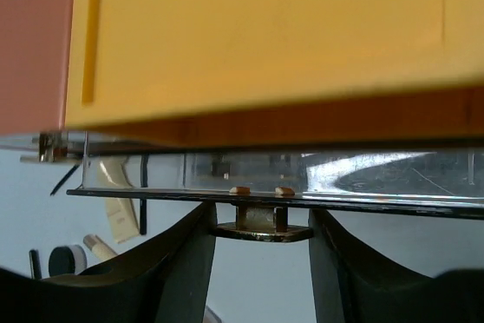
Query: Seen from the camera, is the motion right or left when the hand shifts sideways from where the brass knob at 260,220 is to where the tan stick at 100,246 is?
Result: left
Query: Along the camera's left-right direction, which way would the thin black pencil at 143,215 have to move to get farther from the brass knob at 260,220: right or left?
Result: left
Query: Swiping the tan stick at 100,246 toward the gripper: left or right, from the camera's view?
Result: right
